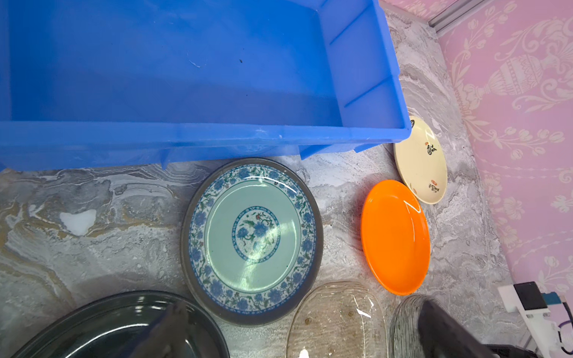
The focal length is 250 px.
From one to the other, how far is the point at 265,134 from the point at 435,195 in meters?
0.398

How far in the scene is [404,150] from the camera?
0.434 m

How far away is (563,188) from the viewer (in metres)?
0.506

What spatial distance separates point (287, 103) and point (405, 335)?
0.339 metres

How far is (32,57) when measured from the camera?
0.204m

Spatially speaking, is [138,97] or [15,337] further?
[138,97]

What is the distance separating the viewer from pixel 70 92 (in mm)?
211

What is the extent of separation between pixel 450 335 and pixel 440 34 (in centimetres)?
81.1

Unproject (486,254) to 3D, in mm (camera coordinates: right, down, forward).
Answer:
(427, 150, 518)

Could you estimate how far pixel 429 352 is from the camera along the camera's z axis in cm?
8.6

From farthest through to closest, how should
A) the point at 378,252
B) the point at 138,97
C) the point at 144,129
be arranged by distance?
the point at 378,252
the point at 138,97
the point at 144,129

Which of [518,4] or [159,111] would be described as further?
[518,4]

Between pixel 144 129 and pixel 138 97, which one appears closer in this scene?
pixel 144 129

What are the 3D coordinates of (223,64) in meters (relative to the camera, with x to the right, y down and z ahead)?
(-0.070, -0.120, 0.284)

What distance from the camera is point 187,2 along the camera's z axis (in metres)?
0.278

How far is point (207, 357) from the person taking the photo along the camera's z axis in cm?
21.8

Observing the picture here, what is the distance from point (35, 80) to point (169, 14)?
0.424 ft

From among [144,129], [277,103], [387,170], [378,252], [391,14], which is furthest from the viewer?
[391,14]

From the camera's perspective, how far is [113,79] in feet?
0.746

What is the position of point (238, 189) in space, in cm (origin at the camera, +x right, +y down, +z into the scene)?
(-4.9, 1.0, 26.7)

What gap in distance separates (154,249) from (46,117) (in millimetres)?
124

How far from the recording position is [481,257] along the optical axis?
503 mm

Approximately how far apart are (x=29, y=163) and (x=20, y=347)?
0.111 m
